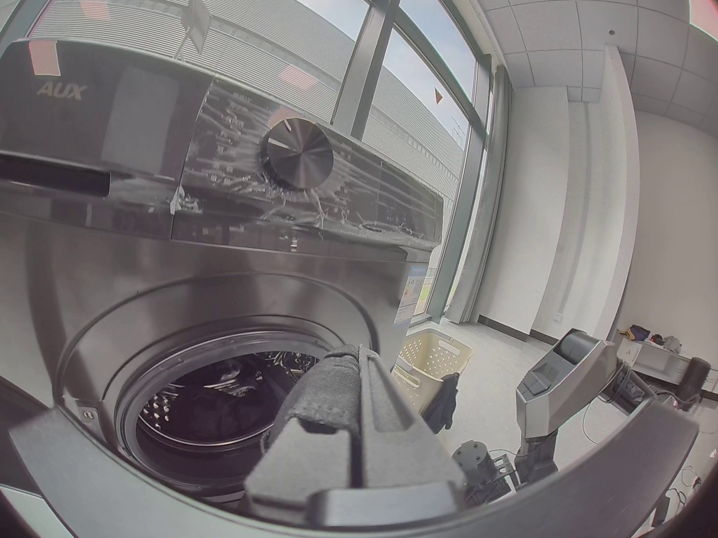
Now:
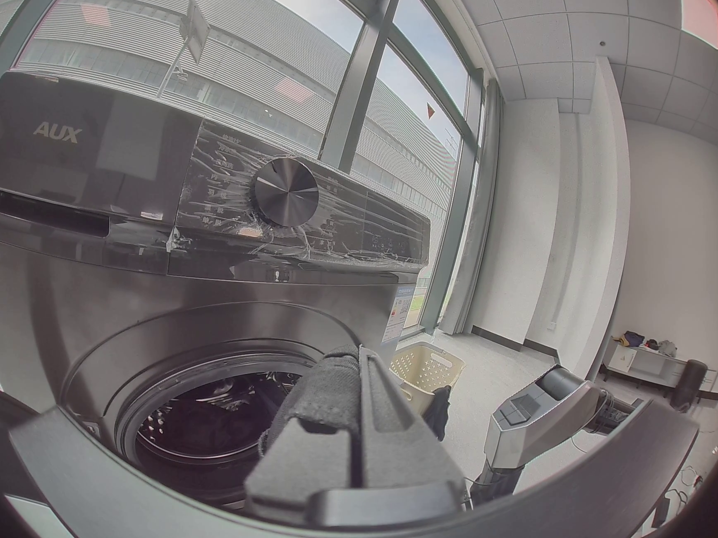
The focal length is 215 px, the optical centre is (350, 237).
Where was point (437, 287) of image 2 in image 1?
[444, 276]
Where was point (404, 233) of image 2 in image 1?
[418, 208]
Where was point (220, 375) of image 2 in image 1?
[226, 354]
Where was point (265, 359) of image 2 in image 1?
[274, 337]
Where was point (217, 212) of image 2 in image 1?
[226, 170]
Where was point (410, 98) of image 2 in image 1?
[416, 86]
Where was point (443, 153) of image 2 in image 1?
[450, 141]
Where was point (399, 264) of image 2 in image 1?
[413, 240]
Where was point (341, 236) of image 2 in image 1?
[355, 205]
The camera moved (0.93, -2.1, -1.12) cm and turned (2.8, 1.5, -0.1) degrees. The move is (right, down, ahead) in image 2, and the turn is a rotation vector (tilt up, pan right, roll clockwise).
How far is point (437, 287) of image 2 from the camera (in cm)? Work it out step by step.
Same point in image 1: (444, 276)
Lens distortion: small
Without the rotation = (444, 276) rotated by (-2.8, -1.5, 0.1) degrees = (438, 287)
Parallax in x = 438 − 437 = 1 px, too small to triangulate
Depth ≈ 192.8 cm
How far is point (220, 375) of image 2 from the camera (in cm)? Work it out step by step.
Same point in image 1: (226, 354)
Lens distortion: too large to triangulate
Depth ≈ 17.4 cm
